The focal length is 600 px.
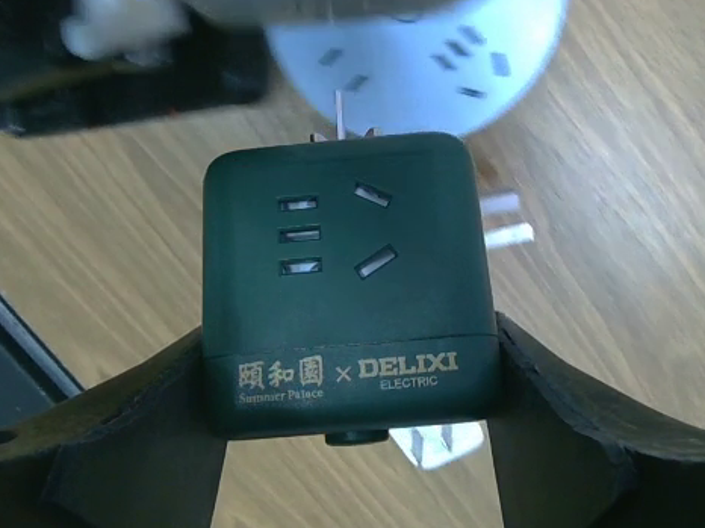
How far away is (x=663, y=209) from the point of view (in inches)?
9.38

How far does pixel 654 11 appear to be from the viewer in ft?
0.702

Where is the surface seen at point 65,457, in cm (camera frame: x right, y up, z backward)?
(-3.3, -2.2, -7.1)

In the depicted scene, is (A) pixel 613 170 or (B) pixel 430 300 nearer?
(B) pixel 430 300

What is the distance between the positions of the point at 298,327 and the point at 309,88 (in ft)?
0.407

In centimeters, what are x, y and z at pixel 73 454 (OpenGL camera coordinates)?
(-3.3, -2.3, -7.2)

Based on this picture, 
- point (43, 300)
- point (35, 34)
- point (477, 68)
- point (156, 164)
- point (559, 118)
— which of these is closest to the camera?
point (35, 34)

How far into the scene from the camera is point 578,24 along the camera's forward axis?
0.721 ft

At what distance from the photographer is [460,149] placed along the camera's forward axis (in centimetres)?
12.0

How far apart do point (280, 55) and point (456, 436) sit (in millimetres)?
155

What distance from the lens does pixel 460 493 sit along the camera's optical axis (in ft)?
0.993

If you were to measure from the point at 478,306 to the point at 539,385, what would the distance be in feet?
0.070

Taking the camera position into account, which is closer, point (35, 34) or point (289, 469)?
point (35, 34)

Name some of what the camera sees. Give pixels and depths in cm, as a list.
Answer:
- round strip (462, 47): 20.2 cm
- dark green cube adapter (341, 282): 11.4 cm

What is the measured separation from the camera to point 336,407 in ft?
0.360

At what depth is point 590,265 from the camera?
0.251 metres

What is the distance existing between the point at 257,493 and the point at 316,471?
0.037m

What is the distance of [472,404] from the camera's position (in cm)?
10.9
